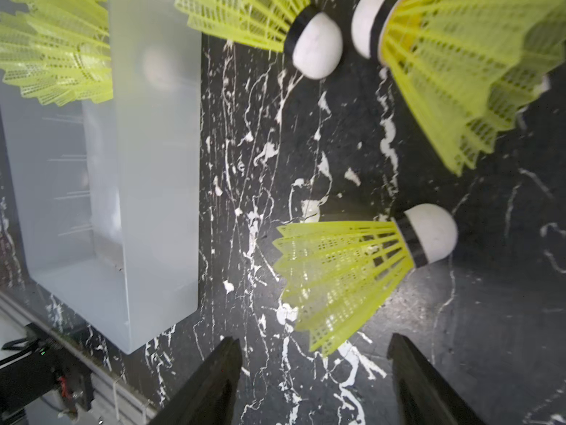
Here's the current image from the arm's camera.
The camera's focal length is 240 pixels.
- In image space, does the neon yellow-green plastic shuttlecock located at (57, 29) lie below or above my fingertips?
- above
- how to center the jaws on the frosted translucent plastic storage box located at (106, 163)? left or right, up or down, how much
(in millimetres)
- 217 millimetres to the left, 16 millimetres up
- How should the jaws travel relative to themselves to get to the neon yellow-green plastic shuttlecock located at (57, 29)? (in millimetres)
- 157 millimetres to the left, 113 millimetres up, 114 millimetres forward
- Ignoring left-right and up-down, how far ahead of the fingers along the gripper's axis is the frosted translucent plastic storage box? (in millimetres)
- 180 millimetres
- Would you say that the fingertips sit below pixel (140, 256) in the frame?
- yes
